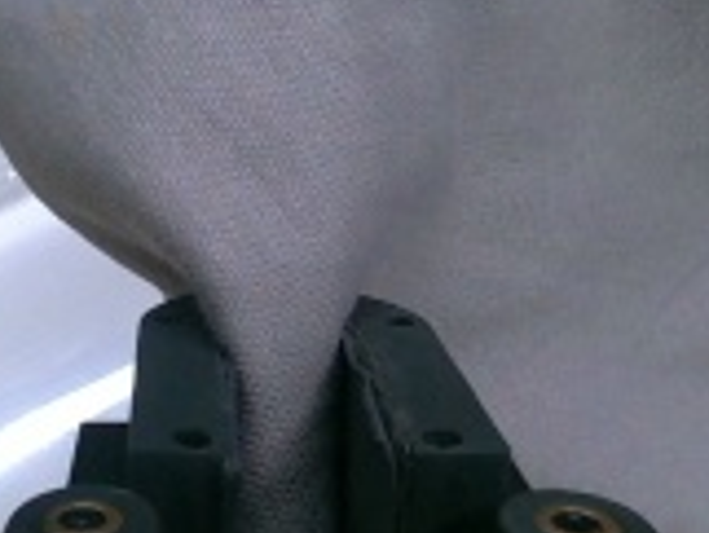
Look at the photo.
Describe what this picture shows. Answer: A close-up view of a dark two-fingered gripper with a fold of grey woven fabric between its jaws, and a shiny pale surface visible at the left.
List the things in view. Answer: Grey fabric, black gripper fingers, shiny pale surface
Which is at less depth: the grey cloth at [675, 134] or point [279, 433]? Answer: point [279, 433]
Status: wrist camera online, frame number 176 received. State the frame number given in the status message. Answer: 176
